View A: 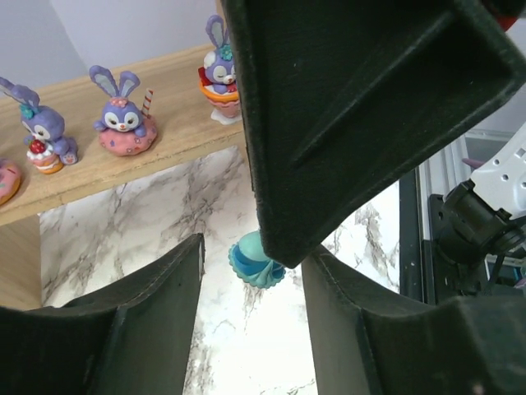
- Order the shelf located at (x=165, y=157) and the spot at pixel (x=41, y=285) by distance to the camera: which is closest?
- the shelf located at (x=165, y=157)
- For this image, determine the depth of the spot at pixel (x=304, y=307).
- 0.444 metres
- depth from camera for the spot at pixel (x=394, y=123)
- 0.082 metres
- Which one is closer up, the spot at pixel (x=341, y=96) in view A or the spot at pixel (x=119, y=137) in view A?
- the spot at pixel (x=341, y=96) in view A
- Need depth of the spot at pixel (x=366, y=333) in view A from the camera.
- 0.052 metres
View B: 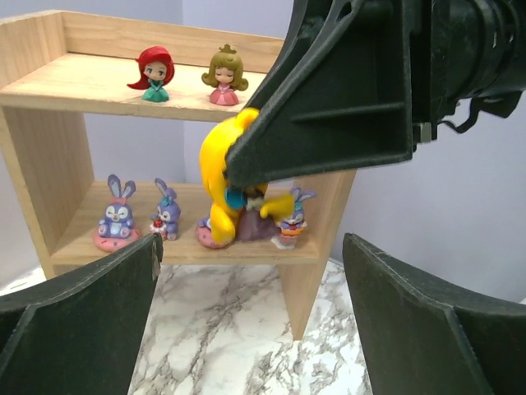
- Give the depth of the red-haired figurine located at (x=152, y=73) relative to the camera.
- 0.318 metres
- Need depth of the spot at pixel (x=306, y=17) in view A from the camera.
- 0.067 metres
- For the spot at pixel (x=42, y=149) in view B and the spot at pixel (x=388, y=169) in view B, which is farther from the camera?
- the spot at pixel (x=388, y=169) in view B
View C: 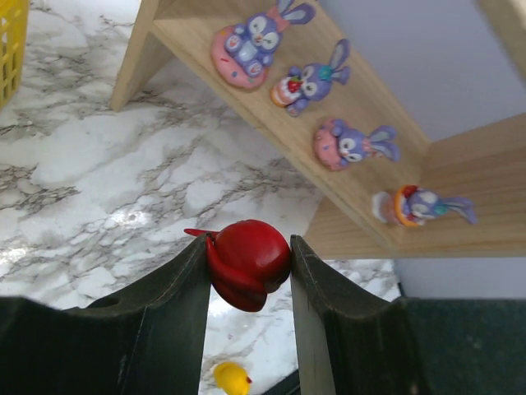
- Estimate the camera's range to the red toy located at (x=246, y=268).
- 0.121 metres
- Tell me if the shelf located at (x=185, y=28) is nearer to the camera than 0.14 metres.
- no
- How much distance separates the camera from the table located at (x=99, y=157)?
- 0.440 metres
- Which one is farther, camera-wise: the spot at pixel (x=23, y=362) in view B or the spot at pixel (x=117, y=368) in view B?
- the spot at pixel (x=117, y=368) in view B
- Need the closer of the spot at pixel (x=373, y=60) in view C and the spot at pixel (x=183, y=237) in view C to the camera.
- the spot at pixel (x=183, y=237) in view C
